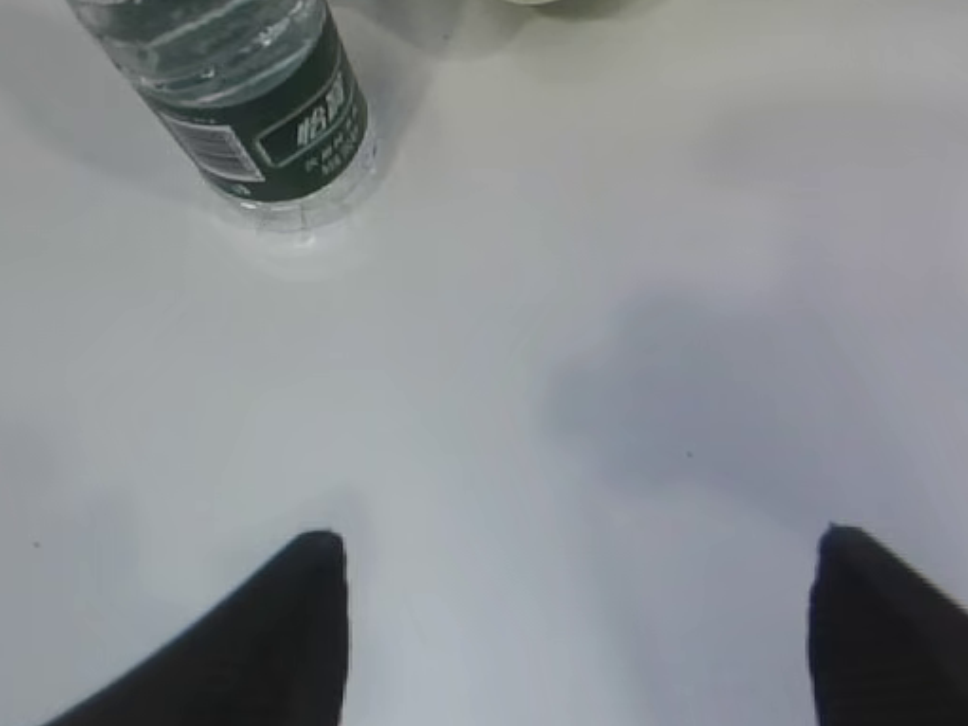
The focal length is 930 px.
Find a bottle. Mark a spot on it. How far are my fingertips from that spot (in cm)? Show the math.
Where the fingertips would meet: pixel (578, 595), depth ≈ 12.0 cm
Bottle: pixel (211, 16), depth ≈ 22.4 cm
Ahead = object depth - fingertip depth = 22.4 - 12.0 = 10.4 cm
Right of the fingertips ≈ -8.6 cm
Down from the fingertips ≈ -11.1 cm
Total distance = sqrt(ahead^2 + right^2 + down^2) = sqrt(10.4^2 + (-8.6)^2 + (-11.1)^2) = 17.5 cm
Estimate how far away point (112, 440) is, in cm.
30.2
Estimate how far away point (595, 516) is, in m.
0.290
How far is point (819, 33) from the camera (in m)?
0.348
